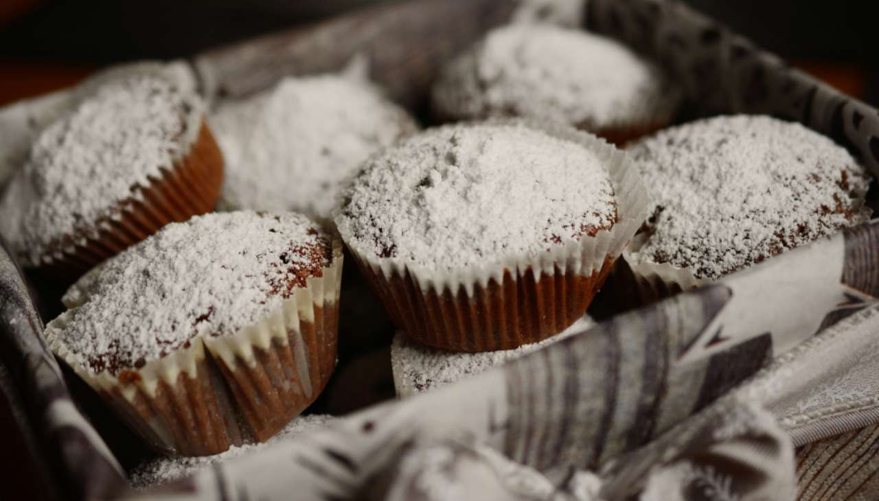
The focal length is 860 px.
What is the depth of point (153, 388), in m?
0.182
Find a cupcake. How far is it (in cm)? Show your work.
Position in the image: (490, 231)
Opposite edges: (351, 252), (643, 205)
Apparent span = √((643 - 351)² + (252 - 205)²) = 296 px
Actual span ≈ 6.8 cm
Depth = focal length · actual span / apparent span = 860 · 6.8 / 296 = 19.8 cm
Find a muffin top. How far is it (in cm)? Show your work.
Position in the image: (190, 285)
Opposite edges: (55, 338), (324, 233)
Apparent span = √((324 - 55)² + (338 - 233)²) = 289 px
Actual span ≈ 6.5 cm
Depth = focal length · actual span / apparent span = 860 · 6.5 / 289 = 19.3 cm
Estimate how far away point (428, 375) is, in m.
0.203
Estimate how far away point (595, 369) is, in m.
0.159
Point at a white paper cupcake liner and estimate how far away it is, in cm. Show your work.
Position in the image: (224, 375)
Opposite edges: (110, 403), (335, 343)
Apparent span = √((335 - 110)² + (403 - 343)²) = 233 px
Actual span ≈ 5.2 cm
Depth = focal length · actual span / apparent span = 860 · 5.2 / 233 = 19.2 cm
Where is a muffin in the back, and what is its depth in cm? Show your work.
Position in the image: (557, 82)
Opposite edges: (443, 71), (680, 94)
Apparent span = √((680 - 443)² + (94 - 71)²) = 238 px
Actual span ≈ 7.9 cm
Depth = focal length · actual span / apparent span = 860 · 7.9 / 238 = 28.5 cm
